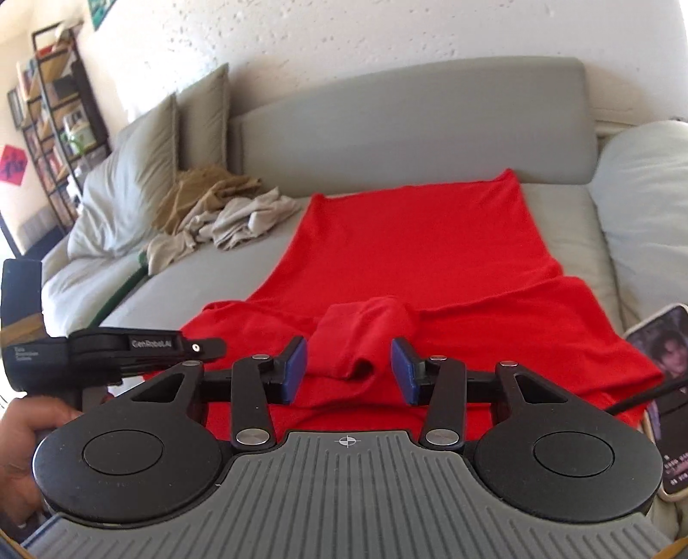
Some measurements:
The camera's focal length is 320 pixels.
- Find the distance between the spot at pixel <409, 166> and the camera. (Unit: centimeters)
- Approximately 60.4 cm.
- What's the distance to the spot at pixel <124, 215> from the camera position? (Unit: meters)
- I'd estimate 0.810 m.
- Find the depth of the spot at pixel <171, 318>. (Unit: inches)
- Its depth is about 15.9 in.
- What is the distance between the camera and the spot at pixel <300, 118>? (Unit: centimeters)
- Looks like 70.6 cm.
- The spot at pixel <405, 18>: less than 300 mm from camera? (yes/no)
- no
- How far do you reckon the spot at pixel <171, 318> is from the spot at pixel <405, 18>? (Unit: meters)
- Roughly 0.758 m in a straight line.
